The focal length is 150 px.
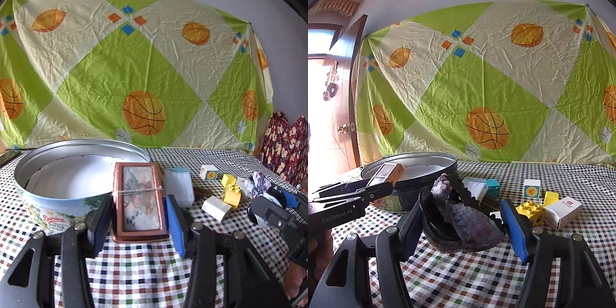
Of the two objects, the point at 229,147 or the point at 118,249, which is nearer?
the point at 118,249

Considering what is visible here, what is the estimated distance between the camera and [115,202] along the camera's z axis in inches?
4.11

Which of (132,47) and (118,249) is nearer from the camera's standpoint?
(118,249)

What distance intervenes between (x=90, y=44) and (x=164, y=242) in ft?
1.797

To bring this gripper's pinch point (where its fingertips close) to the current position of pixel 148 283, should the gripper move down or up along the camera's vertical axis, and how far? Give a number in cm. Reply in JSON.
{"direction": "down", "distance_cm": 9.5}

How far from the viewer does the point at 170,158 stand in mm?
482

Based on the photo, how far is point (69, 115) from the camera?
42.3 cm

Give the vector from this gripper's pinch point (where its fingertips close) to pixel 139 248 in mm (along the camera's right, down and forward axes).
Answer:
(-1, 77, 26)

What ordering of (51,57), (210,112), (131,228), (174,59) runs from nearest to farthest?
(131,228), (51,57), (174,59), (210,112)

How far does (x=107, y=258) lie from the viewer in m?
0.132

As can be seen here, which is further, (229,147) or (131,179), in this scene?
(229,147)

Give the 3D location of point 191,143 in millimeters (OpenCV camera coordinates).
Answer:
(162, -46, 603)

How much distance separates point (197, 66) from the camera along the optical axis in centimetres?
47.1

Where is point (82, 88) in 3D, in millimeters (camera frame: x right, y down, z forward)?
(-223, -214, 388)

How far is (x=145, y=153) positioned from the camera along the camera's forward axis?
0.300 meters

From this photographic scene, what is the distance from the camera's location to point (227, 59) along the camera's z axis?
48.8 cm

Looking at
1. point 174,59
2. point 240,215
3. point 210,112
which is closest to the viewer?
point 240,215

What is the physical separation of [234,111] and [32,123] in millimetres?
835

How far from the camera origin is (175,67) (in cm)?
45.0

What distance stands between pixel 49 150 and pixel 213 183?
430 mm

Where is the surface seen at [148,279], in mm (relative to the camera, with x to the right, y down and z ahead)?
(-1, 135, 112)

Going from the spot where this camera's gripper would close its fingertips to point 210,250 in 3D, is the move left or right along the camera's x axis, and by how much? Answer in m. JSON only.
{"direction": "right", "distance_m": 0.044}

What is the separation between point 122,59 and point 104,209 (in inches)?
18.20

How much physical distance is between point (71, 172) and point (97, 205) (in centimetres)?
19.7

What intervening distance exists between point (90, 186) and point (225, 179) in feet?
1.057

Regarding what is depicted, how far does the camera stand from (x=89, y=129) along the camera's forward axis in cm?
46.7

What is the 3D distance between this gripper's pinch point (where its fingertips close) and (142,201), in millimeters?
19
